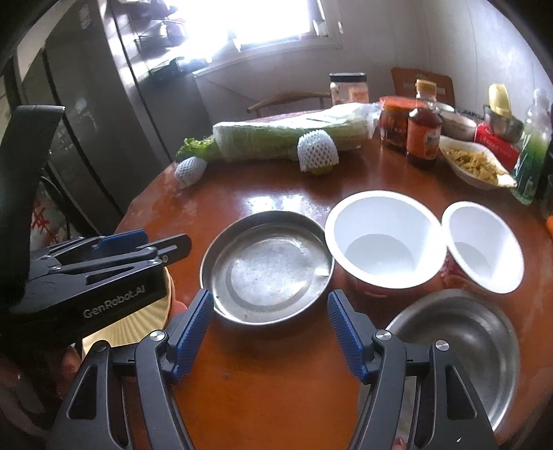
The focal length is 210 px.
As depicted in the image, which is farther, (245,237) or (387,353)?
(245,237)

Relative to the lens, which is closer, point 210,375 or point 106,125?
point 210,375

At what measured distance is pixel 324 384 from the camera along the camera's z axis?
136mm

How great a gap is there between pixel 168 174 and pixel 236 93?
0.950 metres

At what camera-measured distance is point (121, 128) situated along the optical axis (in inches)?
25.14

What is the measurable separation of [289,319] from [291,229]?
0.373 feet

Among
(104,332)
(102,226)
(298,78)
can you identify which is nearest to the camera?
(104,332)

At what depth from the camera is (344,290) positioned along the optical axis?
7.38 inches

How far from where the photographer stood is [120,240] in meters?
0.151

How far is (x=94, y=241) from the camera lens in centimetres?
13.0

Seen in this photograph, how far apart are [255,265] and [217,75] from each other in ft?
4.307

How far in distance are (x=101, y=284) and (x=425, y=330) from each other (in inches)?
7.96

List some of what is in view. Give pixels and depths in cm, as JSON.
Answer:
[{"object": "yellow plate", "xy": [138, 322], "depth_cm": 18.8}, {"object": "white bowls", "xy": [384, 239], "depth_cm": 20.9}, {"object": "steel plate", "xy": [268, 267], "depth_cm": 22.5}]

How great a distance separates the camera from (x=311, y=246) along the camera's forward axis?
0.229 m

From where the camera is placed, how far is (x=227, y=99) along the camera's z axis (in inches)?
44.04

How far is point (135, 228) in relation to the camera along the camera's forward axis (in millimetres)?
347

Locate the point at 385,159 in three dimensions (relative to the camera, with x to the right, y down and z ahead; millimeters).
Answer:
(202, -139, 326)

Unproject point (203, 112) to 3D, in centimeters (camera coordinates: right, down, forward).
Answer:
(-43.3, -77.0, 111.4)
